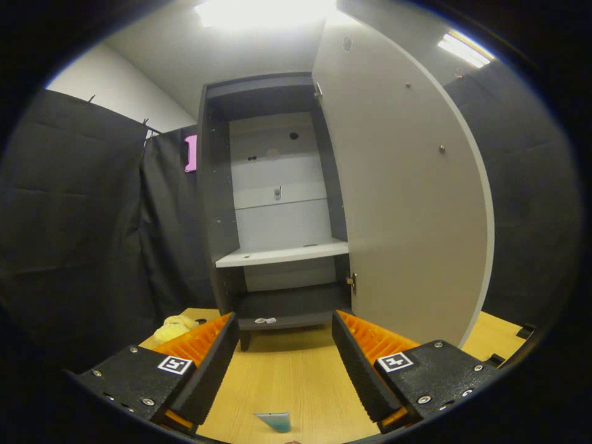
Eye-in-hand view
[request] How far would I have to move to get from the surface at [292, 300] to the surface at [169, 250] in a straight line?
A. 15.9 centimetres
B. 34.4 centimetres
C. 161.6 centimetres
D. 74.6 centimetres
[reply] D
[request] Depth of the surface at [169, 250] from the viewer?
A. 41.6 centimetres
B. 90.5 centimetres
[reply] B
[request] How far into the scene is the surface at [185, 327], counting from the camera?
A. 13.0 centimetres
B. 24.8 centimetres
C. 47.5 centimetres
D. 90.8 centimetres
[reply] C
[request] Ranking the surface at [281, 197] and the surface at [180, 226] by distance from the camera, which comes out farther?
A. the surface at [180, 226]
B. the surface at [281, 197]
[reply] A
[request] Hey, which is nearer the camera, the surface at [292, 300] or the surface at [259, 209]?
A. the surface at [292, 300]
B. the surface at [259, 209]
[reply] A
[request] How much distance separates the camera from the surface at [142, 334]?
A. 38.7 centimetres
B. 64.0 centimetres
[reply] B
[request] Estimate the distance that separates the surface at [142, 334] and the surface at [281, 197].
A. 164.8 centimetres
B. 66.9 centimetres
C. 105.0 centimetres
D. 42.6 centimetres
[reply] C
